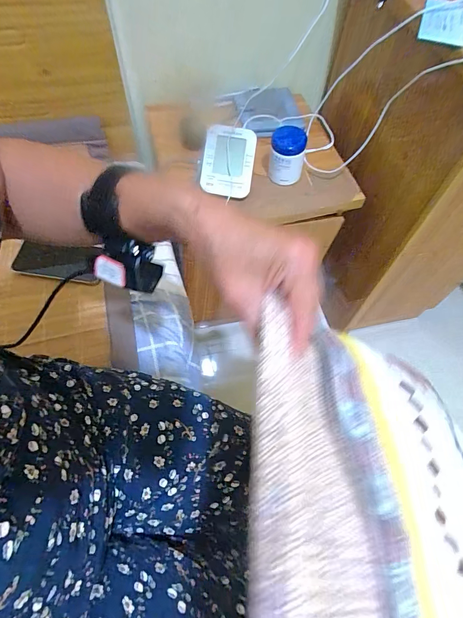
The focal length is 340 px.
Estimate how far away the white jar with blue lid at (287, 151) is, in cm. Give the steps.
Opposite edges: (291, 125), (283, 186)
Real size ~ 12.8 cm
Apparent size = sqrt((291 - 283)**2 + (186 - 125)**2) = 62 px
Distance = focal length * real size / apparent size = 340 * 12.8 / 62 = 70.2 cm
